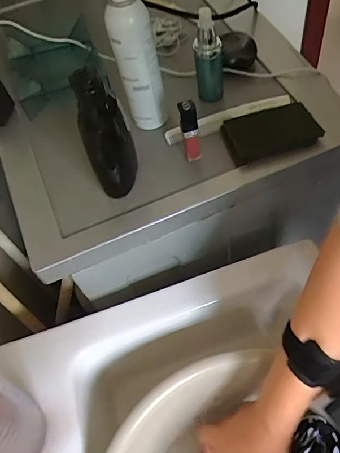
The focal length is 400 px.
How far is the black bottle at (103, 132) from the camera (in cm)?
43.2
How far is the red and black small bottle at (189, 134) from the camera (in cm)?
46.3
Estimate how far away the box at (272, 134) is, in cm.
50.0
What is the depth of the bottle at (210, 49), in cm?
50.6
